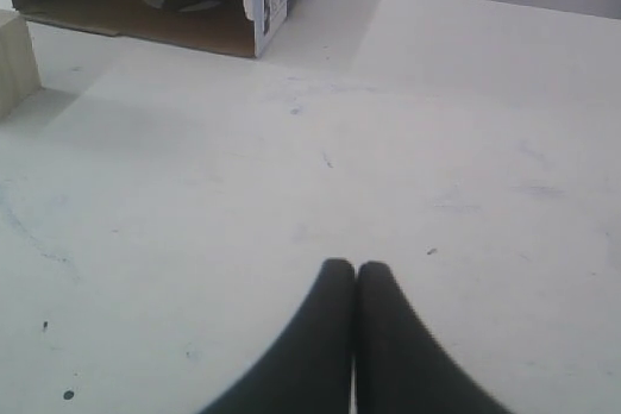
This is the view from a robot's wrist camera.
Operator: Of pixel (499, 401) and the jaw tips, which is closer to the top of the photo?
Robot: the jaw tips
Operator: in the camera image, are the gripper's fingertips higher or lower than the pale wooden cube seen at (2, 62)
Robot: lower
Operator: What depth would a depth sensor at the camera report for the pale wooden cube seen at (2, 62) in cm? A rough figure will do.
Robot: about 42 cm
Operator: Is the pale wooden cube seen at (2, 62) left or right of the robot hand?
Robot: left
